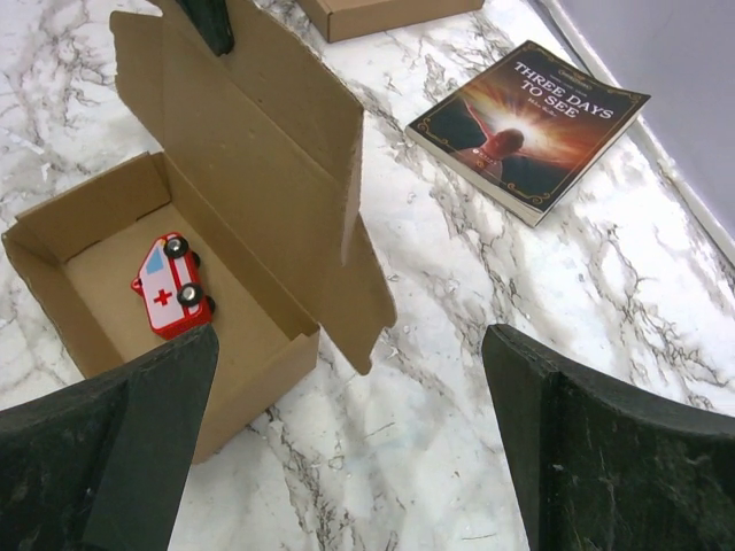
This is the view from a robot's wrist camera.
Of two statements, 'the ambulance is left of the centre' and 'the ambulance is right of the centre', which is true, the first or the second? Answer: the first
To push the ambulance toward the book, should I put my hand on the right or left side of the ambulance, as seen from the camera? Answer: left
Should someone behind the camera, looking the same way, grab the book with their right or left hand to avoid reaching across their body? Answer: right
